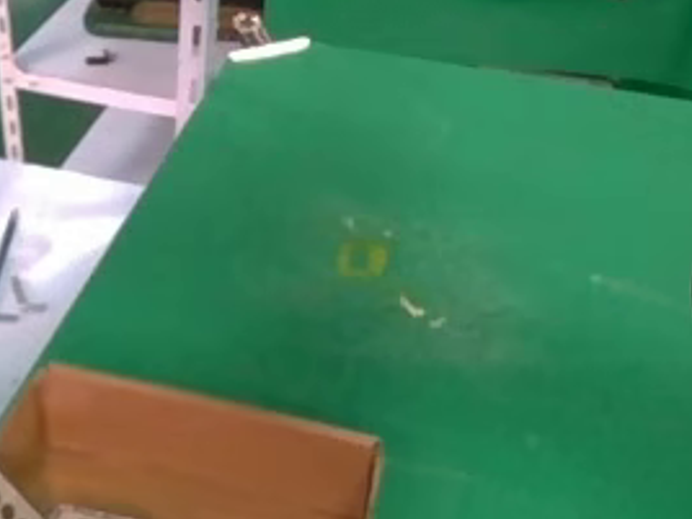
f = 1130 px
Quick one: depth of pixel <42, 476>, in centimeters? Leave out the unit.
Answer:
57.1
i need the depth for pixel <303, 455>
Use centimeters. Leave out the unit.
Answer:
56.4
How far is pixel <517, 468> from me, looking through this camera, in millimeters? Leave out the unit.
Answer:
619
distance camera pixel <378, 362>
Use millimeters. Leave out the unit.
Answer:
672
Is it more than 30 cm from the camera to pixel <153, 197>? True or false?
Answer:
True
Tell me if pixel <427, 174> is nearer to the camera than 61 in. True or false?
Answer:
True
